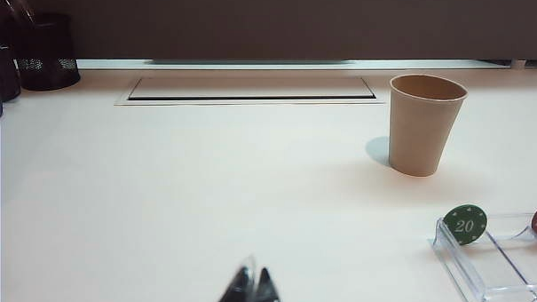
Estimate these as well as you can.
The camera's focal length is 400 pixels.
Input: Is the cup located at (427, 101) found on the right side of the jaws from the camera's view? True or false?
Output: true
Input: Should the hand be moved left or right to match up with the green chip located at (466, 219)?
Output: right
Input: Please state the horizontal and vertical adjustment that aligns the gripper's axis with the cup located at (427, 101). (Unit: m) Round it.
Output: right: 0.13 metres, down: 0.09 metres
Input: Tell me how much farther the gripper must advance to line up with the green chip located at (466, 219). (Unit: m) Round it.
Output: 0.18 metres
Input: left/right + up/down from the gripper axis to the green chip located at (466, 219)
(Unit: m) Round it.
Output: right: 0.15 metres, down: 0.14 metres
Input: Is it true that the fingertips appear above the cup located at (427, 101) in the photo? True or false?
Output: false
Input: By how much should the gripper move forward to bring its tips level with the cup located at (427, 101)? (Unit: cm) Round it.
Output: 28 centimetres
